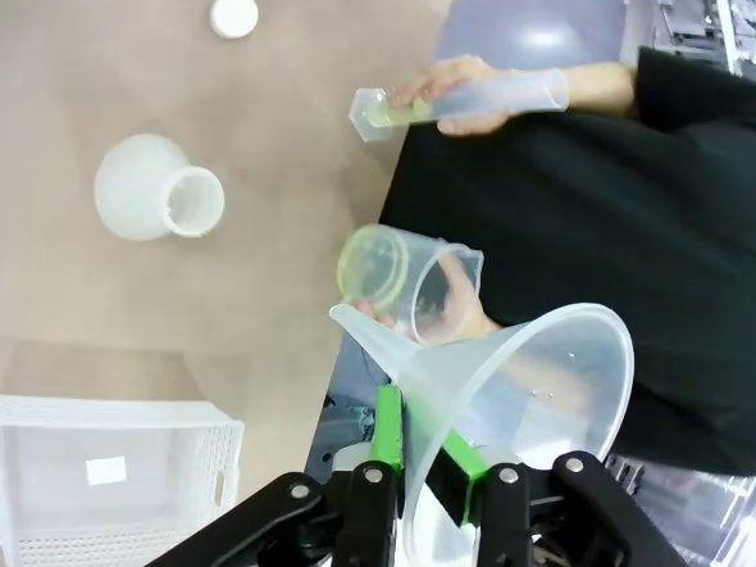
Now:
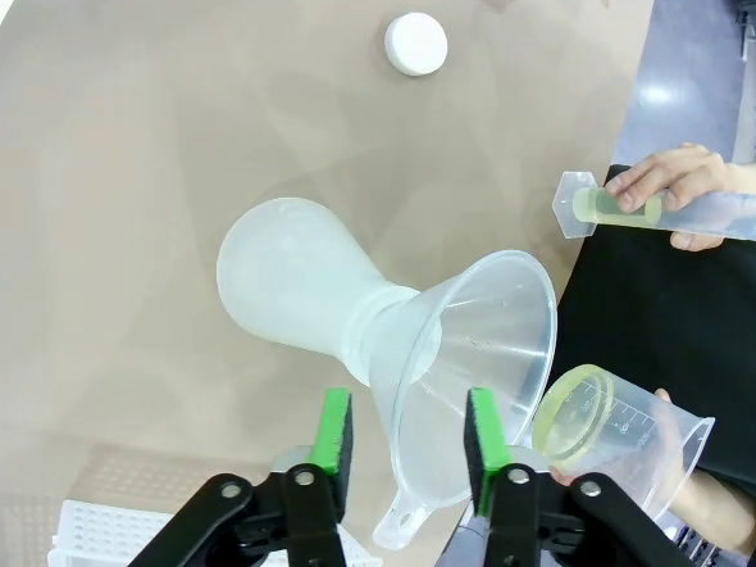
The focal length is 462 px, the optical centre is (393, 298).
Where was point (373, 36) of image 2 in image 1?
[202, 12]
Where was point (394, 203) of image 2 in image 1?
[224, 133]
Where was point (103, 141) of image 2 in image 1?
[15, 110]
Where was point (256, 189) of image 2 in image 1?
[121, 131]
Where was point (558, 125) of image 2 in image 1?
[365, 61]
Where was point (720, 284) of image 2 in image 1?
[510, 171]
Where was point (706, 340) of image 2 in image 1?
[502, 218]
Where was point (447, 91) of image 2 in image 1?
[263, 45]
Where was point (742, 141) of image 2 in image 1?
hidden
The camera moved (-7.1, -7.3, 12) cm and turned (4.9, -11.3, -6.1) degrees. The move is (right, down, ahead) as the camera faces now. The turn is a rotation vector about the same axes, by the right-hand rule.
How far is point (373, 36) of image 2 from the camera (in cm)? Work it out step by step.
In image 1: (202, 12)
Lens distortion: too large to triangulate
Depth by eye: about 32.4 cm
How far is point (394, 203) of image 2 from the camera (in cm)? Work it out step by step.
In image 1: (224, 133)
Lens distortion: too large to triangulate
Depth by eye: about 37.4 cm
